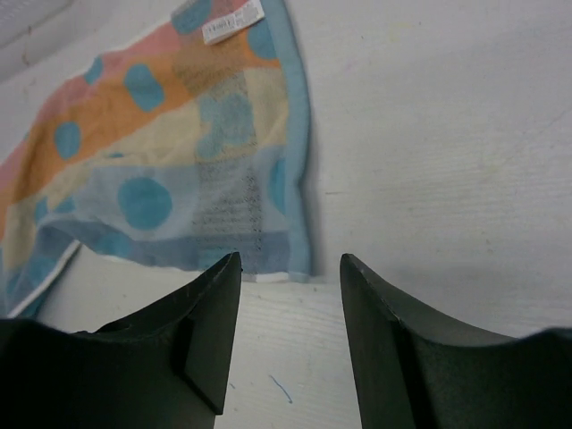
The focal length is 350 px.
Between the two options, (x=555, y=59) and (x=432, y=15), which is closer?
(x=555, y=59)

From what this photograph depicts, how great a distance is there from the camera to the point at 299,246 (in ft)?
0.79

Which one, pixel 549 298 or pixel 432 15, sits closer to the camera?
pixel 549 298

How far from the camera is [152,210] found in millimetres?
313

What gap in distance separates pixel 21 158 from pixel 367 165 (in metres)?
0.43

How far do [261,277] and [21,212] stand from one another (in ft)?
1.17

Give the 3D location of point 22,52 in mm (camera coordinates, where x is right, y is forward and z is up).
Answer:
(-336, 432, 208)

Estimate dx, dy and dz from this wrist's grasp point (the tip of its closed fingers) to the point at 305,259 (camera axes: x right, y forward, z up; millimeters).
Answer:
(10, 91, -9)

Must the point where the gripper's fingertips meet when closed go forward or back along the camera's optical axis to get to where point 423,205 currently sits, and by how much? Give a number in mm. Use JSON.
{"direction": "forward", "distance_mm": 56}

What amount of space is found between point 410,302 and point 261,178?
0.596 feet

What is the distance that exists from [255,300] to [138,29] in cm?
27.5

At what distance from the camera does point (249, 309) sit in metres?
0.26

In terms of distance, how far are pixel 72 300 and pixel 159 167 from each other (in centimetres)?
18.8

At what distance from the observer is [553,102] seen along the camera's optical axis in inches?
6.93

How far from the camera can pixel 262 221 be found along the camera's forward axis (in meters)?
0.26

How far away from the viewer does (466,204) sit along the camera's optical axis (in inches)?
7.67

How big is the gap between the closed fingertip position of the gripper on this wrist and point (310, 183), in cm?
10.2

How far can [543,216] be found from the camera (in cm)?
17.8

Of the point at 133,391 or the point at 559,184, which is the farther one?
the point at 559,184

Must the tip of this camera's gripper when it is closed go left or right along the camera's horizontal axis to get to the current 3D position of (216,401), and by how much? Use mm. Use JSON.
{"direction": "left", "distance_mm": 22}

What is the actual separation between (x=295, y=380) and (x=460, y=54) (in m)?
0.23

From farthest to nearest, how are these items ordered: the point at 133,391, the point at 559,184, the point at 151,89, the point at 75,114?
1. the point at 75,114
2. the point at 151,89
3. the point at 559,184
4. the point at 133,391

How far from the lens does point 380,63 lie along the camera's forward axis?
0.717 ft

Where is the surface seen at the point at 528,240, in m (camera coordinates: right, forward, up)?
(0.122, 0.181, -0.011)

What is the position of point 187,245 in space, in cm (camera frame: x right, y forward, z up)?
(-8.8, 29.2, -2.1)

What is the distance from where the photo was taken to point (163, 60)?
1.000ft

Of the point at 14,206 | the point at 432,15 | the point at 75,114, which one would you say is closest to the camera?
the point at 432,15
